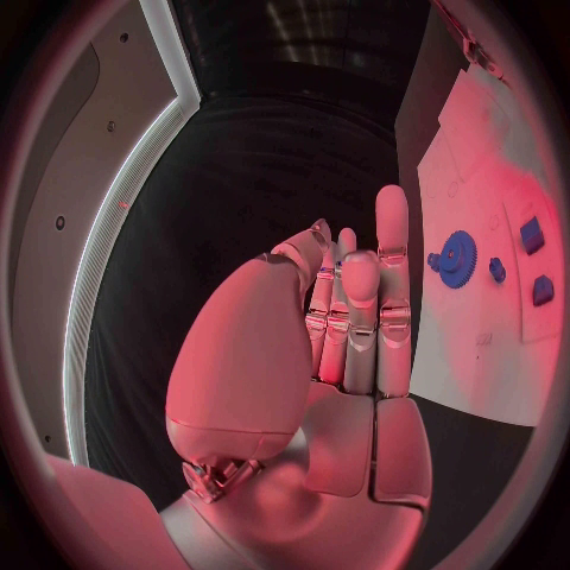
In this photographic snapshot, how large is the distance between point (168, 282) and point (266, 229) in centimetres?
51.2

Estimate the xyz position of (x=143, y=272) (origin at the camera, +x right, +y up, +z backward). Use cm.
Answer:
(-79.9, 5.6, -68.0)

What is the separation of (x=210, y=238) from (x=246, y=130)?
0.624m

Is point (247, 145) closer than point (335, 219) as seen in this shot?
No

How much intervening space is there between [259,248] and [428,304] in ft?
1.802

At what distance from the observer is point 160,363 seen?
562 mm

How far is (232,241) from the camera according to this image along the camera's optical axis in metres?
0.638

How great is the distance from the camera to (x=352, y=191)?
62.4cm

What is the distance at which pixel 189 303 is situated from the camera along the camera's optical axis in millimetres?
606

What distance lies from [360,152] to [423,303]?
0.756m

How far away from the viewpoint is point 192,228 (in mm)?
686

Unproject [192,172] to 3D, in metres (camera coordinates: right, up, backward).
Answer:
(-0.566, 0.541, -0.782)

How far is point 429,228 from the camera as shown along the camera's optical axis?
0.218 m

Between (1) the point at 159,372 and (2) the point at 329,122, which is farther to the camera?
(2) the point at 329,122

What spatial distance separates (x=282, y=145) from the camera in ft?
2.396

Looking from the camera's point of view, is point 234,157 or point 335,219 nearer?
point 335,219

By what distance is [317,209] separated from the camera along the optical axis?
620mm

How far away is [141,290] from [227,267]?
550 millimetres

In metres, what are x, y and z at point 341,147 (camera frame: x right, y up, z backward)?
(0.279, 0.568, -0.692)

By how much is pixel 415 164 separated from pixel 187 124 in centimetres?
164.6

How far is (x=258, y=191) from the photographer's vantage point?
2.220 feet
